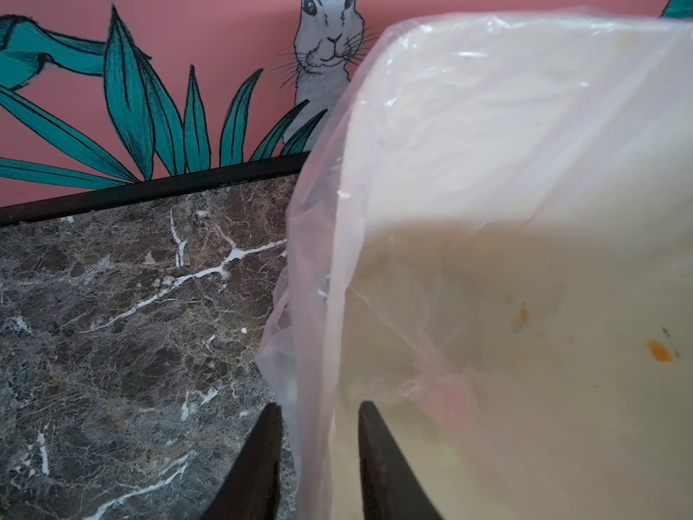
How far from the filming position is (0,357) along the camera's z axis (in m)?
0.29

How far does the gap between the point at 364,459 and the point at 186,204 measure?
0.36 meters

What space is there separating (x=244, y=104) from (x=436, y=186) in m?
0.23

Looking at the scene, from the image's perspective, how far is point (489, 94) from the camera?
0.13 m

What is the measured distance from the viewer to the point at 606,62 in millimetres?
121

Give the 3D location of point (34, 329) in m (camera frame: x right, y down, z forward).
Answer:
(-0.360, 0.075, 0.303)

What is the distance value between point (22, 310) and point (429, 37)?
1.550 ft

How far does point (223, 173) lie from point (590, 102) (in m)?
0.37

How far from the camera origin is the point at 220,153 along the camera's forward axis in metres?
0.36

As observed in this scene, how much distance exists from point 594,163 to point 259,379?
0.32 metres

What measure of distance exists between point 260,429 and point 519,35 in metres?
0.15

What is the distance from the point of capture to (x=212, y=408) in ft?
1.01

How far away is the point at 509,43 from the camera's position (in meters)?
0.11

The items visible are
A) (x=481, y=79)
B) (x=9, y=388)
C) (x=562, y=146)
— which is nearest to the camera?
(x=481, y=79)

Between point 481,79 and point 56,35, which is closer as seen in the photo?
point 481,79

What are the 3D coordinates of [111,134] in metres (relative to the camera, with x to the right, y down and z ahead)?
(-0.252, -0.126, 0.284)

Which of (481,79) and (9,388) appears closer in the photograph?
(481,79)

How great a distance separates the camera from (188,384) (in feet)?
1.01

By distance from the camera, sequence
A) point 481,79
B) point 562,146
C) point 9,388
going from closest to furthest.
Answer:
point 481,79
point 562,146
point 9,388

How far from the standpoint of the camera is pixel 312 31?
251mm

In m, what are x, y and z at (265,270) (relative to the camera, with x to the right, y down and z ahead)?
(-0.098, 0.011, 0.342)

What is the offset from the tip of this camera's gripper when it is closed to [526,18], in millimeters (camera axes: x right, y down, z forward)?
(71, -125, 8)

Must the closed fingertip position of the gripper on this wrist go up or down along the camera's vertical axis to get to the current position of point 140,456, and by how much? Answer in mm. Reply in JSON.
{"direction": "down", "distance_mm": 145}

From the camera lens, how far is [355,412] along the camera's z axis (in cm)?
29.0

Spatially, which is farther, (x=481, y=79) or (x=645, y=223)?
(x=645, y=223)

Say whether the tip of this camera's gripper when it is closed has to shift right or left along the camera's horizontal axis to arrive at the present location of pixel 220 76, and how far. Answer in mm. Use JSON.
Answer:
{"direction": "left", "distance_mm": 110}

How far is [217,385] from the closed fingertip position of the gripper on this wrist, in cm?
26.7
